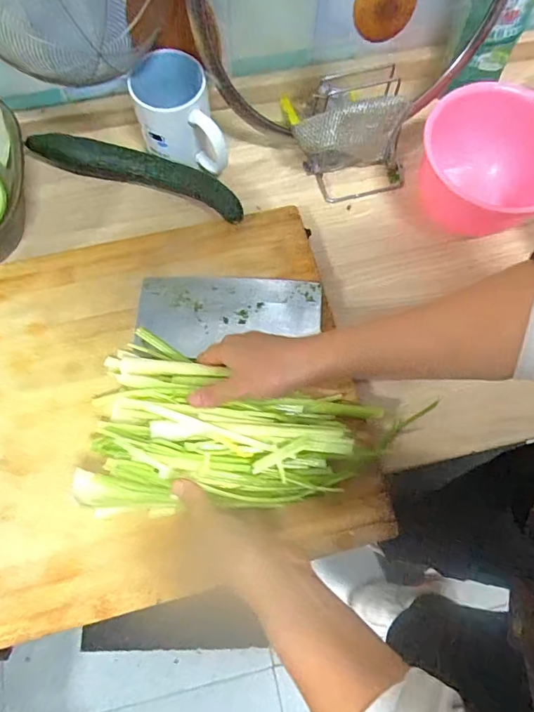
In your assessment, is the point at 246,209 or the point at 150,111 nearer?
the point at 150,111

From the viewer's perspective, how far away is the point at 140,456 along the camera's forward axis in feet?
1.27

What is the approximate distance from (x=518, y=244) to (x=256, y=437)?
1.246 ft

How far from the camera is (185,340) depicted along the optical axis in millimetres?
471

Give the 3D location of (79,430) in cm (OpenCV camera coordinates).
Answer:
(-18.1, 7.1, 44.1)

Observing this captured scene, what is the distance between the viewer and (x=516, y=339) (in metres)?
0.30

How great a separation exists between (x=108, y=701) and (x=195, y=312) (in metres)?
0.98

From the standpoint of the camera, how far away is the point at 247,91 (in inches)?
22.25

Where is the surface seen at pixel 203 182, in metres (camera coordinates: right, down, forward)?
(-0.070, -0.190, 0.503)

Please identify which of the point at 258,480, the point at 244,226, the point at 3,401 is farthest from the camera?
the point at 244,226

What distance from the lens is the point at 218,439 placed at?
0.40 meters

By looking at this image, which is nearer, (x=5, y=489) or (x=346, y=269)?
(x=5, y=489)

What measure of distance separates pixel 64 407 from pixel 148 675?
87.6cm

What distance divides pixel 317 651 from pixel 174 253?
39.0cm

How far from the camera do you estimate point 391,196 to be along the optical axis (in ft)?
1.80

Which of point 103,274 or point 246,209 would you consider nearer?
point 103,274

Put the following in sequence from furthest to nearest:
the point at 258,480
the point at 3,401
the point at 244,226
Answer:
the point at 244,226 > the point at 3,401 > the point at 258,480

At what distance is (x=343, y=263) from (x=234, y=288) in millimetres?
134

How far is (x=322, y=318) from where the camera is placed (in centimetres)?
47.2

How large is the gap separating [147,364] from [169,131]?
10.25 inches

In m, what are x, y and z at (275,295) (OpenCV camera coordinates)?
(0.008, -0.063, 0.479)

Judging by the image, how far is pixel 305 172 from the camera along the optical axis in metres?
0.55

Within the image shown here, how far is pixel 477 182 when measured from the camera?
1.737ft
